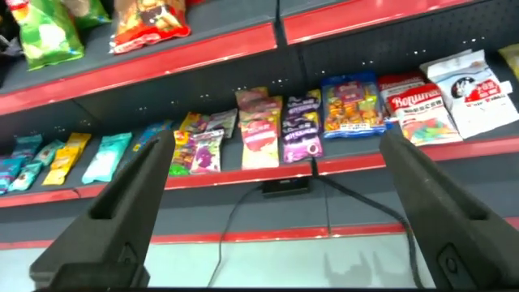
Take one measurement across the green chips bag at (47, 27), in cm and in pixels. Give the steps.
Real span ~ 10.6 cm
Edges: (21, 37), (70, 20)
Span in pixels = sqrt((70 - 21)**2 + (37 - 20)**2) = 52 px
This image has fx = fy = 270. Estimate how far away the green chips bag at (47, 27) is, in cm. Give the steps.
Distance = focal length * real span / span in pixels = 270 * 10.6 / 52 = 55.0 cm
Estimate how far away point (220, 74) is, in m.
0.88
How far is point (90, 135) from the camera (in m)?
1.10
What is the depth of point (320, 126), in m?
0.78
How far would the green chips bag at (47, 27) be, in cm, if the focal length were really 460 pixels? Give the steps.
Distance = focal length * real span / span in pixels = 460 * 10.6 / 52 = 93.8 cm
